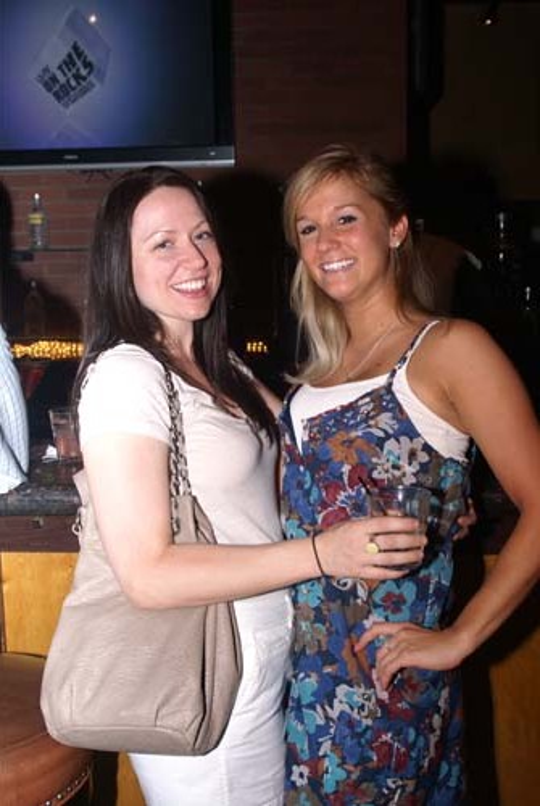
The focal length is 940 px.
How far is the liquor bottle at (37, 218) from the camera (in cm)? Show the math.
Edges: (35, 192), (39, 250)
Real size ≈ 29.5 cm
Apparent size = √((39 - 35)² + (250 - 192)²) = 58 px
Distance from the camera = focal length · real size / apparent size = 940 · 29.5 / 58 = 478.1 cm
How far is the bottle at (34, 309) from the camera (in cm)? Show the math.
Edges: (34, 279), (34, 340)
Real size ≈ 30.4 cm
Apparent size = 340 - 279 = 61 px
Distance from the camera = focal length · real size / apparent size = 940 · 30.4 / 61 = 468.5 cm
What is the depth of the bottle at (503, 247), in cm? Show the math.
Edges: (502, 206), (513, 298)
Real size ≈ 30.4 cm
Apparent size = √((513 - 502)² + (298 - 206)²) = 93 px
Distance from the camera = focal length · real size / apparent size = 940 · 30.4 / 93 = 307.3 cm
